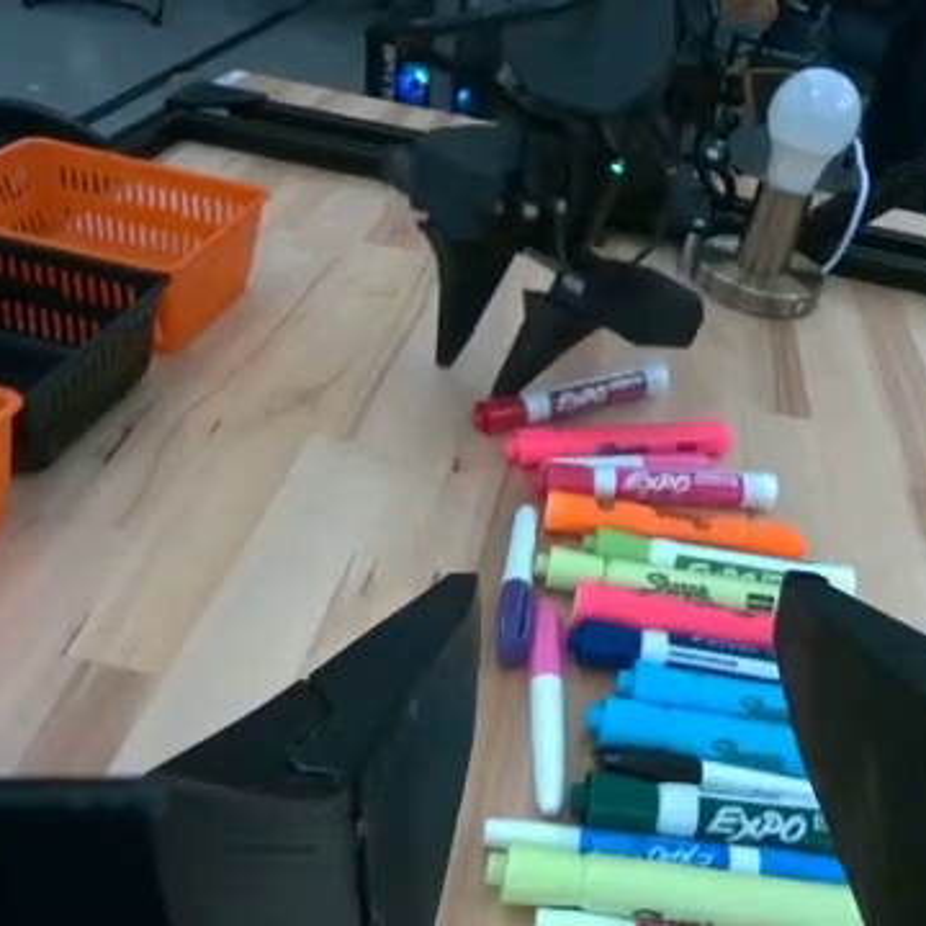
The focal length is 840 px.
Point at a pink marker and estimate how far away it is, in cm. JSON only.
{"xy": [636, 484], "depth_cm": 39.8}
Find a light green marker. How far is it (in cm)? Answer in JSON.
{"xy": [618, 544], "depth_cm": 36.6}
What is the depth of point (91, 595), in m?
0.318
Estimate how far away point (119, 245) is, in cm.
51.2
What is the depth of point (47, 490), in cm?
35.6
